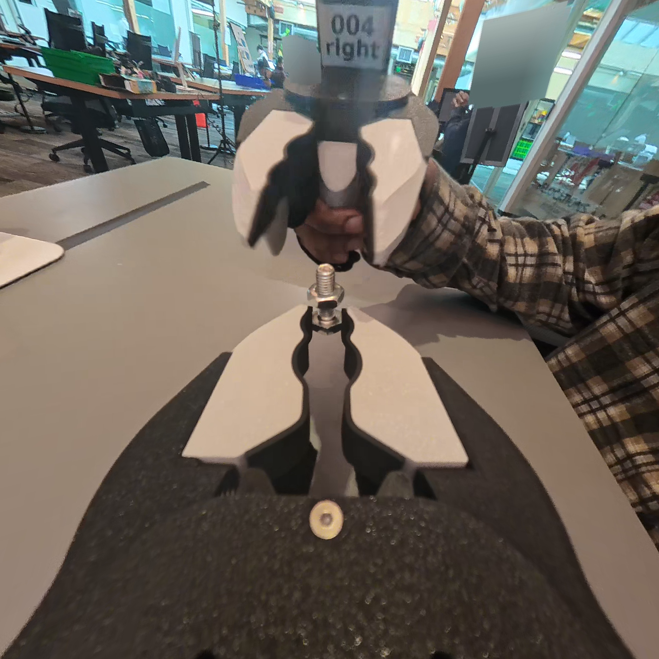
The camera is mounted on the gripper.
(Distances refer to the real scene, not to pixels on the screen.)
Distance of the spot at pixel (458,24) relative to the spot at pixel (432,232)?
Roughly 4.068 m
Please compute the straight-line distance between the spot at pixel (210,256) and the spot at pixel (44,496).
Roughly 0.289 m
Relative to the camera, is the spot at pixel (206,9) farther off than the spot at pixel (561,253)? Write 1 for yes and 0 for no.
1
Is the spot at pixel (44,496) farther from the camera than the spot at pixel (458,24)? Write 1 for yes and 0 for no.
0
